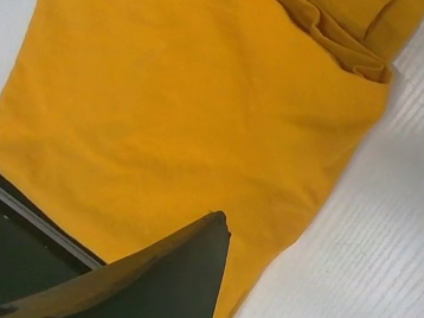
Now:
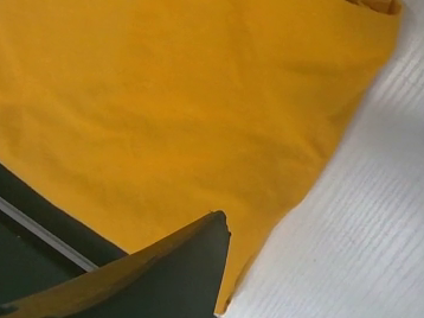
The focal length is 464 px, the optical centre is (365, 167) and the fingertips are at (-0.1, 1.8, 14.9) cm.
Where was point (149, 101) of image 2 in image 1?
[162, 141]
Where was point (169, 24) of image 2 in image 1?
[185, 76]
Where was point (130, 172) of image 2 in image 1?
[141, 203]
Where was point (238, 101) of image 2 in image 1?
[244, 144]
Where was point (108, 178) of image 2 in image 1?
[118, 210]
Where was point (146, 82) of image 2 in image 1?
[159, 126]
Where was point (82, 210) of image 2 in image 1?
[92, 239]
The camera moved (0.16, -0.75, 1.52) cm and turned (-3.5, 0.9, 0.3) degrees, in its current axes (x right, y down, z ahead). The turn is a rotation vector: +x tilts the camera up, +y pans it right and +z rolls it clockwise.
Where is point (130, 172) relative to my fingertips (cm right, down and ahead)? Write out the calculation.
In image 1: (141, 203)
Lens distortion: small
Corrected for the turn = (141, 203) rotated by (3.5, -0.9, -0.3) degrees = (133, 176)
Parallax in y = 176 - 172 = 4 px, too small to triangulate
Depth ≈ 26.7 cm
Right of the camera = (x - centre x) * depth / focal length = (130 - 365) * 26.7 / 464 = -13.5 cm
Down from the camera = (y - centre y) * depth / focal length = (172 - 167) * 26.7 / 464 = 0.3 cm
From the fingertips = (right, down, depth) - fingertips = (-13.5, 0.3, 26.7) - (-0.1, 1.8, 14.9) = (-13.4, -1.5, 11.8) cm
If I closed now, would that point be between the fingertips? no
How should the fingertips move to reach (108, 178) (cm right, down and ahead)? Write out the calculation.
In image 1: (118, 210)
Lens distortion: too large to triangulate
Depth ≈ 27.0 cm
Right of the camera ≈ -15.1 cm
Down from the camera ≈ 0.6 cm
From the fingertips = (right, down, depth) - fingertips = (-15.1, 0.6, 27.0) - (-0.1, 1.8, 14.9) = (-15.0, -1.2, 12.1) cm
If I closed now, would that point be between the fingertips? no
